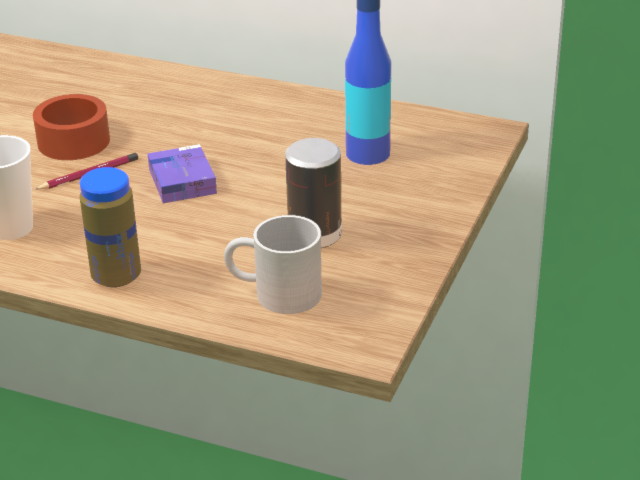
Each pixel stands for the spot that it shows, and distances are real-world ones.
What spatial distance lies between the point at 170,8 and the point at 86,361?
84.0 centimetres

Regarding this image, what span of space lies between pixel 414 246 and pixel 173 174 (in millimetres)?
332

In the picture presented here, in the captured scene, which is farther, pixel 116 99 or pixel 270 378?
pixel 270 378

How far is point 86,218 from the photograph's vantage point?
152.1 centimetres

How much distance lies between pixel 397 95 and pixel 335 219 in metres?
0.496

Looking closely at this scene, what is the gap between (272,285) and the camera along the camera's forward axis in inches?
59.31

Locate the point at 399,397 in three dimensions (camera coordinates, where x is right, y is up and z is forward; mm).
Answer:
(142, -282, 2399)

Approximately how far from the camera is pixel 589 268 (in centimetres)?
311.7

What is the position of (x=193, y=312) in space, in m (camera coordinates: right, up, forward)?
(-0.144, -0.083, 1.530)

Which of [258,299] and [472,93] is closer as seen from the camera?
[258,299]

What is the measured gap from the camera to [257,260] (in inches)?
59.36

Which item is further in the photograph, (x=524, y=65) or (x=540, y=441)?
(x=540, y=441)

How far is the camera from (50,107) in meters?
1.848

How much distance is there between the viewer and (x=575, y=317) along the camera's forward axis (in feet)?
9.731

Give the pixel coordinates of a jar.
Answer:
[110, 227]

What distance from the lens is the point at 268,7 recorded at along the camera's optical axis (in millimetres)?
2059

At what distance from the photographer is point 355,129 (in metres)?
1.764

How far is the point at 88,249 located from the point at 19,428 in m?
1.254
